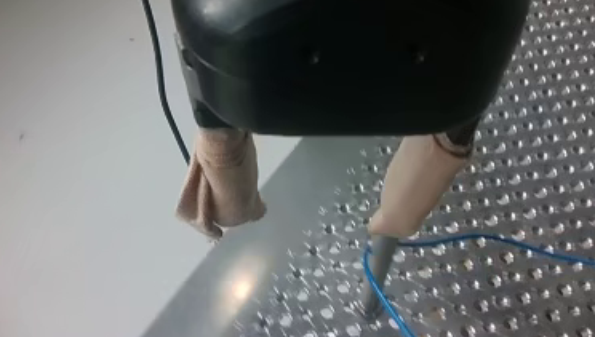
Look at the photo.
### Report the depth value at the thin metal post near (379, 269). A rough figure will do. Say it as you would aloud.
twenty-five centimetres

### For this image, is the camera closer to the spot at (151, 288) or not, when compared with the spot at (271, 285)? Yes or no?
no

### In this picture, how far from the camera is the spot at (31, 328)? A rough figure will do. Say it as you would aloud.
one hundred centimetres

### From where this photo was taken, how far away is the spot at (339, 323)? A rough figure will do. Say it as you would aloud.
thirty-one centimetres

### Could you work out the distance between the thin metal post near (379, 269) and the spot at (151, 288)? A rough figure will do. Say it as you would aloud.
eighty-seven centimetres

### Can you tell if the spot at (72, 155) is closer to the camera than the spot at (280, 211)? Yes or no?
no

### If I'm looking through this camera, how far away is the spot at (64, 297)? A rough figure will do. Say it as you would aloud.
one hundred two centimetres

